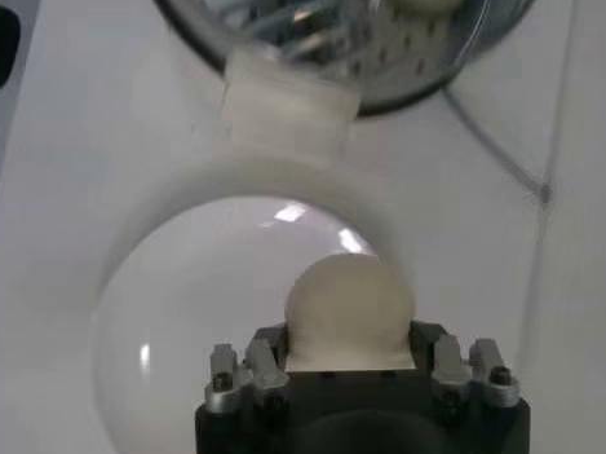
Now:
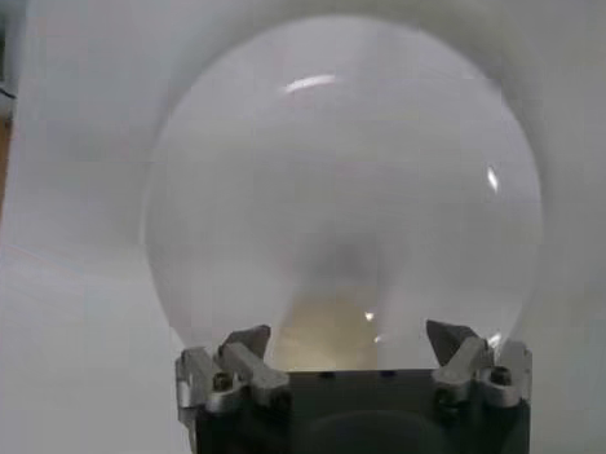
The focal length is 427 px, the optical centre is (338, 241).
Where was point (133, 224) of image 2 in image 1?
[78, 351]
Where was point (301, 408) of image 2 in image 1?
on the gripper
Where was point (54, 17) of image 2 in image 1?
[20, 186]
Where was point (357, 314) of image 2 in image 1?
hidden
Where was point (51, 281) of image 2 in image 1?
[0, 403]
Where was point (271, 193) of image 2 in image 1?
[197, 323]
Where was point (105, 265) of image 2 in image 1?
[51, 387]
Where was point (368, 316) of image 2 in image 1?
hidden
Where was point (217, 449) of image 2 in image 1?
on the gripper
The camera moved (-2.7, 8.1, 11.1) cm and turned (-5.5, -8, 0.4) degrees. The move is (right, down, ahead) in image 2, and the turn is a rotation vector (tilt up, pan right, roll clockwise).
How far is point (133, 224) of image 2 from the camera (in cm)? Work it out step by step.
Same point in image 1: (78, 351)
Lens distortion: small
Without the rotation = (78, 351) rotated by (5.5, 8, -0.4) degrees = (158, 304)
Disparity in y = 304 - 224 = 80 px
Pixels from centre = 304 - 241 = 63 px
Depth = (focal length * move down - pixels from centre * move ahead) / disparity = (427 * 8.1 - 63 * 11.1) / 80 = (3458.7 - 699.3) / 80 = 2759.4 / 80 = 34.5 cm
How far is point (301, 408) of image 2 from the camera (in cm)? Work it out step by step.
Same point in image 1: it moves with the camera, so can't triangulate
Depth by eye ~ 14.8 cm
